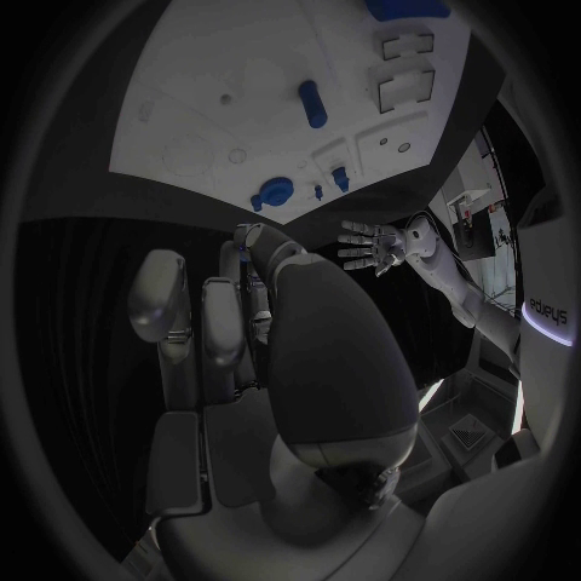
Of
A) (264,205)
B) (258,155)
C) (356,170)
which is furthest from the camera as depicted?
(264,205)

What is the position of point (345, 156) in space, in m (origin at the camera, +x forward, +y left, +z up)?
(0.217, -0.094, 0.170)

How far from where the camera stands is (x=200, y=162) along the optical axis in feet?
0.543

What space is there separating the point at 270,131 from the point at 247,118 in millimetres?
34

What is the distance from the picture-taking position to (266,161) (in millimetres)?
202

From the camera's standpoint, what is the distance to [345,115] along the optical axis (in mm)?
146

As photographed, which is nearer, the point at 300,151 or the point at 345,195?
the point at 300,151

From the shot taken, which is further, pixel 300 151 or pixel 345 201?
pixel 345 201

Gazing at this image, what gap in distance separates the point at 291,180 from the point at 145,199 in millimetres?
239

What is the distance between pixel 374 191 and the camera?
353 mm

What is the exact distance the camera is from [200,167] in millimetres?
173

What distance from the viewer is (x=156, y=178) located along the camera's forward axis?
0.153 m

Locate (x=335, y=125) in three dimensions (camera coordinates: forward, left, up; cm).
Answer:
(16.0, -6.2, 16.6)

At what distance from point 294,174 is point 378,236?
0.802 feet

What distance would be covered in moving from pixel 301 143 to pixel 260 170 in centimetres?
7.0

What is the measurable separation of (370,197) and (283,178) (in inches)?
10.77

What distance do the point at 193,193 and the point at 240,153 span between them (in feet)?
0.317

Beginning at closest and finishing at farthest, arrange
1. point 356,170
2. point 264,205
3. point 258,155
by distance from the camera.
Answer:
point 258,155 < point 356,170 < point 264,205

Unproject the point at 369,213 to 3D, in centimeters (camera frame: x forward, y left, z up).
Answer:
(49.8, -28.8, 21.3)

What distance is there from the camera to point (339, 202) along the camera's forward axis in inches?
15.23

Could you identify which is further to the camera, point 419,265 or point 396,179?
point 419,265

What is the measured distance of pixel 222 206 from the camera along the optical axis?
279 mm

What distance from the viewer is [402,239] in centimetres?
34.6
